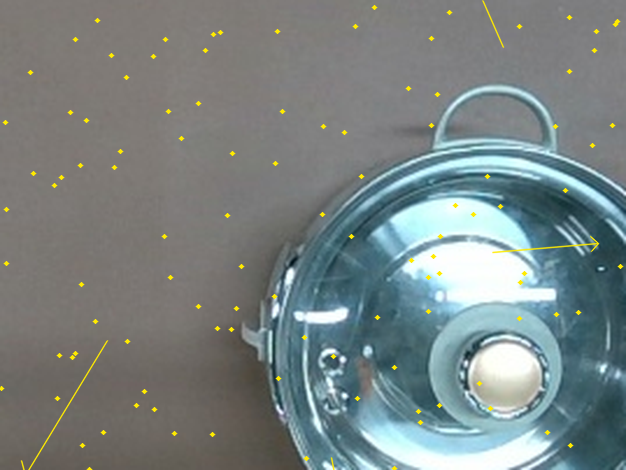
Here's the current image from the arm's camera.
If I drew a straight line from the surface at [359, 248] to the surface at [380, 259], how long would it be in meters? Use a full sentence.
The estimated distance from the surface at [380, 259] to the surface at [359, 248] is 0.027 metres.
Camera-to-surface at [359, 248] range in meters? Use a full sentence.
From the viewpoint of this photo, the surface at [359, 248] is 0.572 metres away.
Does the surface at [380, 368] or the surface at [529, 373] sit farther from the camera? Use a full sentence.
Of the pair the surface at [380, 368] and the surface at [529, 373], the one farther out is the surface at [380, 368].
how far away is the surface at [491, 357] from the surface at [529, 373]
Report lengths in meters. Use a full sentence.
The 3D distance between the surface at [529, 373] and the surface at [491, 357] comes to 0.020 metres.
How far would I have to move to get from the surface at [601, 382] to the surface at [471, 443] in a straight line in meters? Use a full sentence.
The distance separating the surface at [601, 382] and the surface at [471, 443] is roughly 0.093 metres.
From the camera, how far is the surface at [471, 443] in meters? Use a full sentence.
The depth of the surface at [471, 443] is 0.586 metres.
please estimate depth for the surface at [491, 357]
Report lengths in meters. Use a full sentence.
The estimated depth of the surface at [491, 357] from the camera is 0.457 metres.
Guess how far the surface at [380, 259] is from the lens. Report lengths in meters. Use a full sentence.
Looking through the camera, the surface at [380, 259] is about 0.594 metres away.
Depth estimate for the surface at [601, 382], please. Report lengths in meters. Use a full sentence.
The surface at [601, 382] is at a depth of 0.553 metres.
